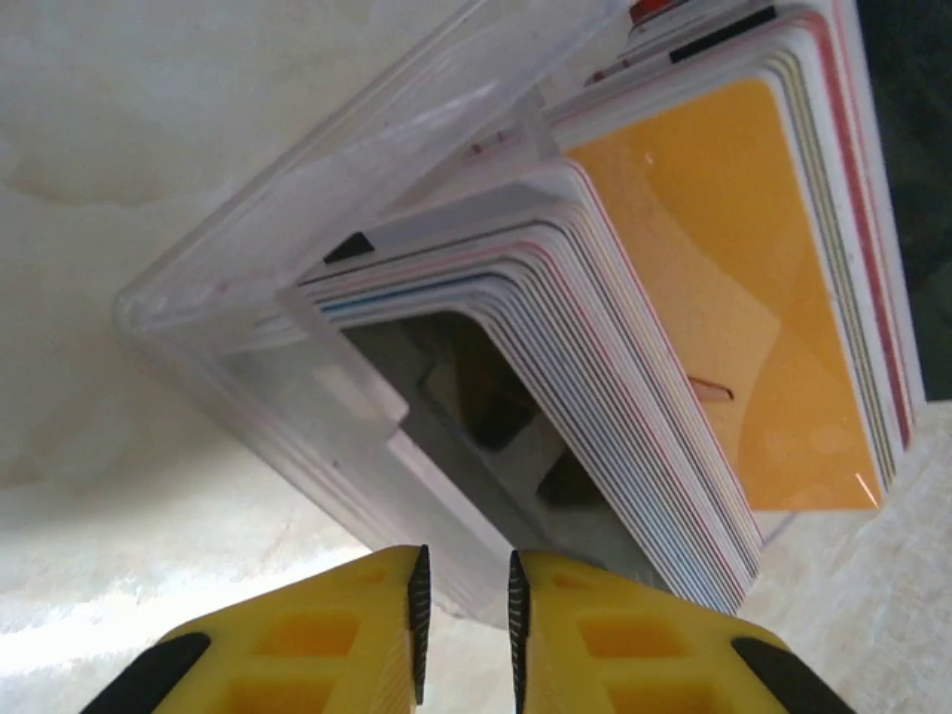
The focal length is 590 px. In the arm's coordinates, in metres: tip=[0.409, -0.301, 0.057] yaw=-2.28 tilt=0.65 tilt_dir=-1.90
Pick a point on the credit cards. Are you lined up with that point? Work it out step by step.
Credit cards: at (625, 446)
Spot straight below the gripper: (443, 552)
Gap right in the image ≈ 0.011 m
Gap up in the image ≈ 0.026 m
Image right, in the arm's axes = (cos(yaw), sin(yaw)) = (cos(-2.28), sin(-2.28)) = (-0.651, -0.759)
Image up, in the arm's axes = (-sin(yaw), cos(yaw)) = (0.759, -0.651)
Move = gap right · image right + gap up · image up = 0.011 · (-0.651, -0.759) + 0.026 · (0.759, -0.651) = (0.013, -0.025) m
New position = tip + move = (0.409, -0.301) + (0.013, -0.025) = (0.422, -0.326) m
Length of the move = √(0.013² + (-0.025)²) = 0.028 m
Lined up (within 0.02 m)? 0.028 ≥ 0.02, so no
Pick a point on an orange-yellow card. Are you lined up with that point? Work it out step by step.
Orange-yellow card: at (729, 298)
Spot straight below the gripper: (443, 552)
Gap right in the image ≈ 0.028 m
Gap up in the image ≈ 0.045 m
Image right, in the arm's axes = (cos(yaw), sin(yaw)) = (cos(-2.28), sin(-2.28)) = (-0.651, -0.759)
Image up, in the arm's axes = (-sin(yaw), cos(yaw)) = (0.759, -0.651)
Move = gap right · image right + gap up · image up = 0.028 · (-0.651, -0.759) + 0.045 · (0.759, -0.651) = (0.016, -0.051) m
New position = tip + move = (0.409, -0.301) + (0.016, -0.051) = (0.425, -0.352) m
Length of the move = √(0.016² + (-0.051)²) = 0.053 m
Lined up (within 0.02 m)? 0.053 ≥ 0.02, so no
